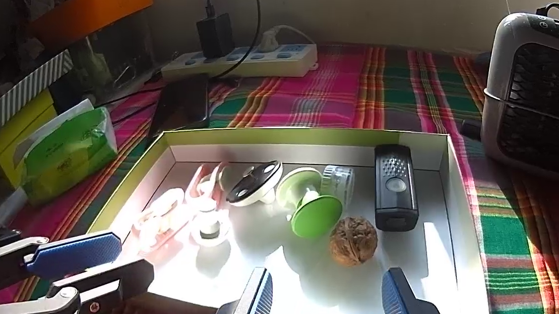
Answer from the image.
[request] Hey, how wide's the walnut at column 352, row 238? Report lengths in inches.
[reply] 1.1 inches
